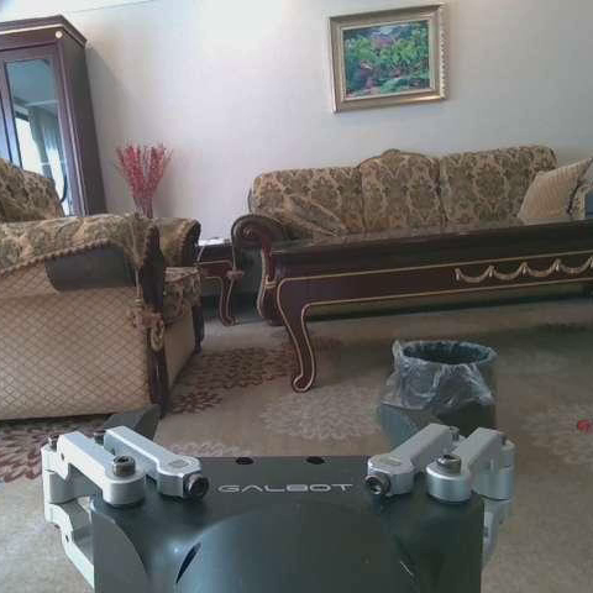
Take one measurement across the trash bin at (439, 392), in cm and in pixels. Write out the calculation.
Actual span ≈ 23.0 cm
Opposite edges: (384, 392), (494, 392)
Span in pixels = 494 - 384 = 110 px
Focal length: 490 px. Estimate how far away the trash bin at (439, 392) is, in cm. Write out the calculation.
Depth = focal length · actual span / span in pixels = 490 · 23.0 / 110 = 102.5 cm
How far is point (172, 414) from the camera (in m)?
1.613
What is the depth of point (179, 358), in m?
1.926
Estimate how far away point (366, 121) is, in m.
3.491
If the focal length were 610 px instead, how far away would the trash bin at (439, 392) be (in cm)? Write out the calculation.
Depth = focal length · actual span / span in pixels = 610 · 23.0 / 110 = 127.5 cm
